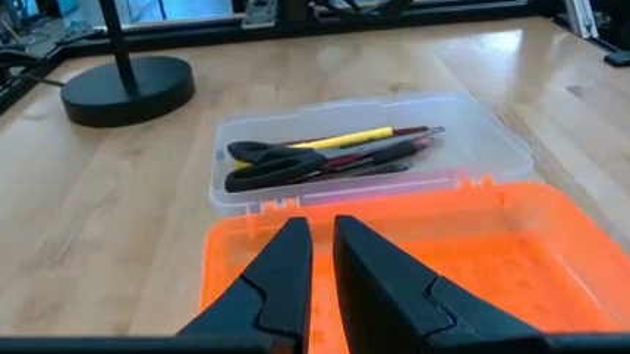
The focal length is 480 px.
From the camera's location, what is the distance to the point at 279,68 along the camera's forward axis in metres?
0.611

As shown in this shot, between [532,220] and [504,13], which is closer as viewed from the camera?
[532,220]

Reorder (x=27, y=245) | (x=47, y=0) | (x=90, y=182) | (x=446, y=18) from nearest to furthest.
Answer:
(x=27, y=245) → (x=90, y=182) → (x=446, y=18) → (x=47, y=0)

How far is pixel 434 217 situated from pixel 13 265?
290 mm

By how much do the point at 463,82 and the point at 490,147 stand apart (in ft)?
0.458

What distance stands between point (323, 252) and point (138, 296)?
0.120 m

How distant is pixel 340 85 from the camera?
0.546m

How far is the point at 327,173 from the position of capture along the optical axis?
0.381 m

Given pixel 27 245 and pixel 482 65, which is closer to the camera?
pixel 27 245

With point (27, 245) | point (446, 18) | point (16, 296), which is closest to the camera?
point (16, 296)

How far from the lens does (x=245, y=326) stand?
6.0 cm

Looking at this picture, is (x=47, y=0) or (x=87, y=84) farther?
(x=47, y=0)

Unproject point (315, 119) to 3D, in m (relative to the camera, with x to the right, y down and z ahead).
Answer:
(0.000, -0.052, 0.427)

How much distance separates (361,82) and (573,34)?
30.9cm

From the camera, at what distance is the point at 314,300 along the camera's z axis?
0.917 feet

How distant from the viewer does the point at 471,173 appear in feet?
1.084

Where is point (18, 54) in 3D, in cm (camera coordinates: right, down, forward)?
(-42.8, -17.6, 63.6)

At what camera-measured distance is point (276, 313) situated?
6.3cm

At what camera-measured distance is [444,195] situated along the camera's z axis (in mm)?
303

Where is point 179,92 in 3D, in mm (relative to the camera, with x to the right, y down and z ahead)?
(-155, -96, 524)

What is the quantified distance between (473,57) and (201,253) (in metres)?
0.432

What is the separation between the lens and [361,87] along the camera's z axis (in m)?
0.543

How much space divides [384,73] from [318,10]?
23.9 centimetres
